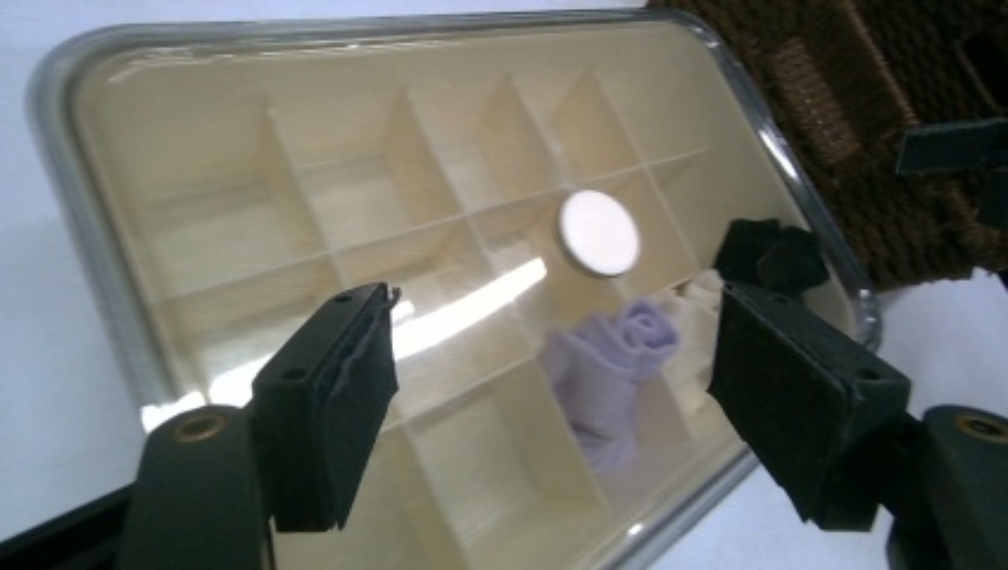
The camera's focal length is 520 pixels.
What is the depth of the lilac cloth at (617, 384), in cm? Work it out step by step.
Real size ~ 4.5 cm
Edges: (563, 410), (660, 365)
Apparent size = sqrt((660 - 563)**2 + (410 - 365)**2) = 107 px
Depth = focal length * real size / apparent size = 520 * 4.5 / 107 = 21.9 cm
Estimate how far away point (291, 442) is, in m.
0.068
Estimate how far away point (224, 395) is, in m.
0.192
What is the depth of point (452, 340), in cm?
24.0
